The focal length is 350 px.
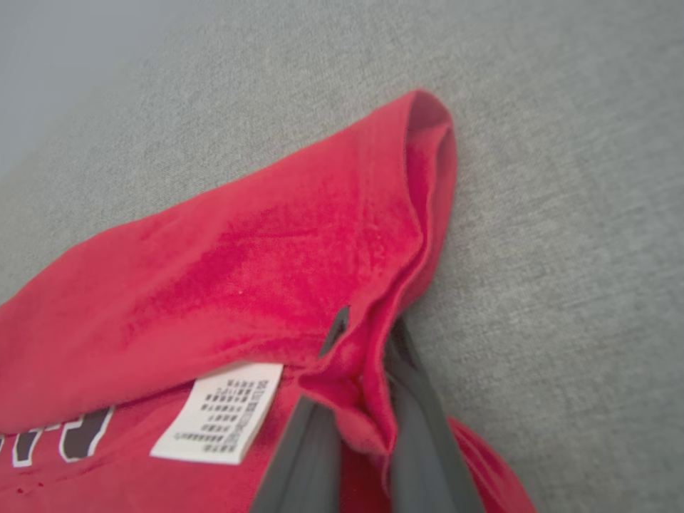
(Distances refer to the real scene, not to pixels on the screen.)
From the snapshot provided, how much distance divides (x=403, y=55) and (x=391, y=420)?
111 millimetres

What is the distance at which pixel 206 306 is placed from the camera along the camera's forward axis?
114 mm

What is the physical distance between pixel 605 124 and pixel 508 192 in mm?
27

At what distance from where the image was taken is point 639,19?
8.5cm

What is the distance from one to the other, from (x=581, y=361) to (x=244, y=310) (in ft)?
0.29

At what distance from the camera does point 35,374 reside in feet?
0.46

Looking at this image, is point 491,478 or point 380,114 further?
point 380,114

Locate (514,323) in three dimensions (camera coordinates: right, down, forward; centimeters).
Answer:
(3.8, 1.5, 7.5)

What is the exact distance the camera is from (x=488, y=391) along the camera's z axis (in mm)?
73

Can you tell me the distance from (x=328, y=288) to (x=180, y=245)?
61 millimetres

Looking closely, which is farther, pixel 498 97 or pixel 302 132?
pixel 302 132

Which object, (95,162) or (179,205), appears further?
(95,162)

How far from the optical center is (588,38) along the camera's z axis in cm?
9.0

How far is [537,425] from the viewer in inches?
2.62

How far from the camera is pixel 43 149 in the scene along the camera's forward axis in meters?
0.31

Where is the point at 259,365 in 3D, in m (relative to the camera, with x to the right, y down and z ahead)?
(-0.023, 0.030, 0.097)

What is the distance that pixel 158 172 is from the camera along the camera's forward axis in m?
0.17

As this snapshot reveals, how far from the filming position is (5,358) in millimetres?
153

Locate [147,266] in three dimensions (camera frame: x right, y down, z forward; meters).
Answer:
(-0.070, 0.004, 0.130)

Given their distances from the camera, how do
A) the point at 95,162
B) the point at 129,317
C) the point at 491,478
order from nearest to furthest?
the point at 491,478 → the point at 129,317 → the point at 95,162

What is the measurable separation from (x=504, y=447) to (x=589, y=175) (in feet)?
0.21

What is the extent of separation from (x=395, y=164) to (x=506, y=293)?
0.138 ft

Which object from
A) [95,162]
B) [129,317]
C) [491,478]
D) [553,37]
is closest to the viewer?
[491,478]
